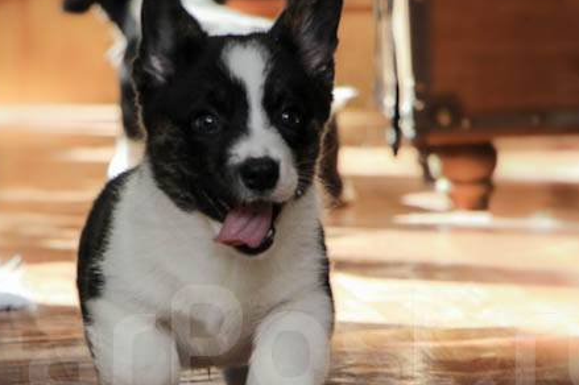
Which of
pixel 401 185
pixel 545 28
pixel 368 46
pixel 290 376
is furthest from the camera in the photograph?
pixel 368 46

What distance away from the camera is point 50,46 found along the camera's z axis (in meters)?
10.8

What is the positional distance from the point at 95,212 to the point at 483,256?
213 cm

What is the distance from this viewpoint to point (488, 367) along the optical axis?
11.8 ft

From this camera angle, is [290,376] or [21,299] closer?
[290,376]

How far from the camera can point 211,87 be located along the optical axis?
279 centimetres

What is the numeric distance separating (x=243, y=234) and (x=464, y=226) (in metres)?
3.11

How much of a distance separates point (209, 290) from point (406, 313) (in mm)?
1450

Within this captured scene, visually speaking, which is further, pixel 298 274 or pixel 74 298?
pixel 74 298

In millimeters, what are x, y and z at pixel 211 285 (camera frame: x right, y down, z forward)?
(-82, 97, 2896)

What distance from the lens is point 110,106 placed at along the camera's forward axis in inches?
427

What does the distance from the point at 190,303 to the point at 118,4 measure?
3541mm

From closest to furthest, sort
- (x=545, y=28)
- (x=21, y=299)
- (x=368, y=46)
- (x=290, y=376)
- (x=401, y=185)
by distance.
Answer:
1. (x=290, y=376)
2. (x=21, y=299)
3. (x=545, y=28)
4. (x=401, y=185)
5. (x=368, y=46)

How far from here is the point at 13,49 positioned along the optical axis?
1079 centimetres

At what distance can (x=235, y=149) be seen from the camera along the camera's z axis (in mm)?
2711

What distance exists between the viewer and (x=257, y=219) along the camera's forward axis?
2.83 meters

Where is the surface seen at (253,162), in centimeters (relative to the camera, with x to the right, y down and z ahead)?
(-3, -3, 269)

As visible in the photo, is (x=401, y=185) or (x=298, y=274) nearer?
(x=298, y=274)

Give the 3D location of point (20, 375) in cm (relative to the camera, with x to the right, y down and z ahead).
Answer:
(-35, 24, 363)

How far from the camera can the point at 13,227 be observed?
606cm

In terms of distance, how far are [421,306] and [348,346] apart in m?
0.51

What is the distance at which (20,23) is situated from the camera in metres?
10.8

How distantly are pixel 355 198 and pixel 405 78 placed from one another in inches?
32.0
